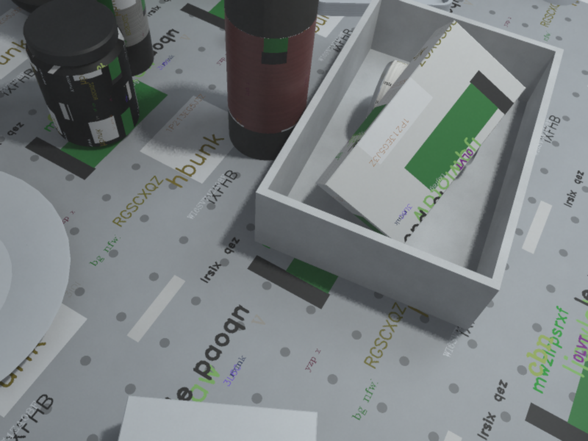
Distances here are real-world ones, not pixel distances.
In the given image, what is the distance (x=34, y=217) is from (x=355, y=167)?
282mm

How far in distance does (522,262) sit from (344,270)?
0.558ft

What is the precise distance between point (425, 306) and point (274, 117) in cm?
21.3

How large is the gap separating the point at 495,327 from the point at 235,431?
24.2 centimetres

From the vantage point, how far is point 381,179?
1.587 ft

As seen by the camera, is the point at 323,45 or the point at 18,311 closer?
the point at 18,311

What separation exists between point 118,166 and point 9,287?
150 millimetres

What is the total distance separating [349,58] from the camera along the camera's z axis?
22.88 inches

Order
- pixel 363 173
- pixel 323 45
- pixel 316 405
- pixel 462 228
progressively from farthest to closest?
pixel 323 45, pixel 462 228, pixel 363 173, pixel 316 405

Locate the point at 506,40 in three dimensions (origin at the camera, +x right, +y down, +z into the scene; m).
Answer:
(0.219, -0.185, 0.600)

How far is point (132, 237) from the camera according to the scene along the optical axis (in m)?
0.521

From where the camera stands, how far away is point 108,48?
49.7cm

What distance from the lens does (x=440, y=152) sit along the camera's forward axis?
1.607ft

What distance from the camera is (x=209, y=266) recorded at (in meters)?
0.511

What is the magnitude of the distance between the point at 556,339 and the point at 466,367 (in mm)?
86

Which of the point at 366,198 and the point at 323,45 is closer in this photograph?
the point at 366,198

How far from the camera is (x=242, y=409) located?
396mm

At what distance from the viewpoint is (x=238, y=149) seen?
0.583m

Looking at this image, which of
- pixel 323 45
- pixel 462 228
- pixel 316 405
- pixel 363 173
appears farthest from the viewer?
pixel 323 45

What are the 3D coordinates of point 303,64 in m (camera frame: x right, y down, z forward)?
(0.008, -0.133, 0.495)

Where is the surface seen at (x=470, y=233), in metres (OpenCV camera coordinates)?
(0.165, 0.012, 0.546)

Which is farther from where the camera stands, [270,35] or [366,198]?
[366,198]

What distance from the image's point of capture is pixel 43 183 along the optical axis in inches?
21.54
